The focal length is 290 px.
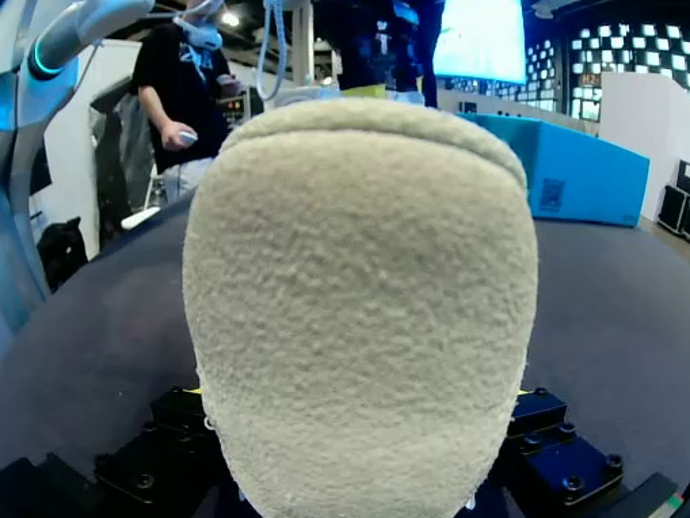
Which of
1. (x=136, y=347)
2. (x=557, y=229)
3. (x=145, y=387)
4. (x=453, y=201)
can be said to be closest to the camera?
(x=453, y=201)

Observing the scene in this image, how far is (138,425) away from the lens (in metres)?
0.106

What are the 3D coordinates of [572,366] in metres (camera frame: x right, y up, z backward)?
(0.140, -0.065, -0.125)

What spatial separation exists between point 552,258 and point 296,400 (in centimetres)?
30.0

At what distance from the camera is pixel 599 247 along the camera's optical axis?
0.856ft

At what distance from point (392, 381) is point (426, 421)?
1.2cm

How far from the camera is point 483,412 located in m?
0.048

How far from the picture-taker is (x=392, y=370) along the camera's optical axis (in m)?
0.045

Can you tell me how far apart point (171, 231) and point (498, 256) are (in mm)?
424

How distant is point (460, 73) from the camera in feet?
4.338

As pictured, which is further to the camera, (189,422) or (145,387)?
(145,387)

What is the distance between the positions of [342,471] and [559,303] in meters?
0.219

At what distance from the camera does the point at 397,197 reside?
0.043m

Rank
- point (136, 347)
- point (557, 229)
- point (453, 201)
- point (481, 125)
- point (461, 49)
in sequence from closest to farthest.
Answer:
point (453, 201) → point (136, 347) → point (557, 229) → point (481, 125) → point (461, 49)

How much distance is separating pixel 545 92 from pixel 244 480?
6886 millimetres

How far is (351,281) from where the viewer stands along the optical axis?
0.044 meters

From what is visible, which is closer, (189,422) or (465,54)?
(189,422)

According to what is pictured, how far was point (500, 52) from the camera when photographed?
112.6 centimetres

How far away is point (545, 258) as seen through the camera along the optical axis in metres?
0.244

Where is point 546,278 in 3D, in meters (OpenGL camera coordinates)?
(0.182, -0.016, -0.211)

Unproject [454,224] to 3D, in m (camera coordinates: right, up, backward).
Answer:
(0.017, 0.006, -0.043)

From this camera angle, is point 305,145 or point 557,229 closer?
point 305,145

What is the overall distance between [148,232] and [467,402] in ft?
1.535
